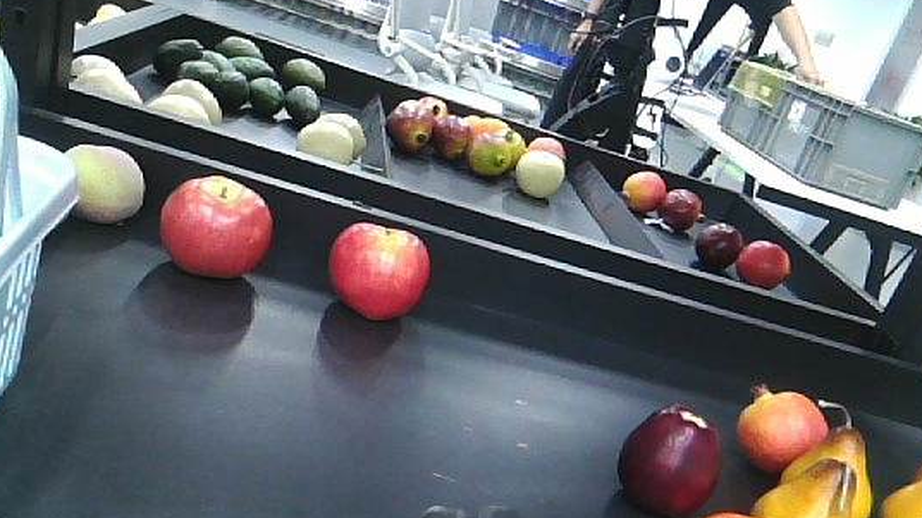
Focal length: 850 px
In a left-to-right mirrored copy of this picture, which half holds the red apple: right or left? Right
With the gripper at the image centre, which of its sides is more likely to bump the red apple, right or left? Left
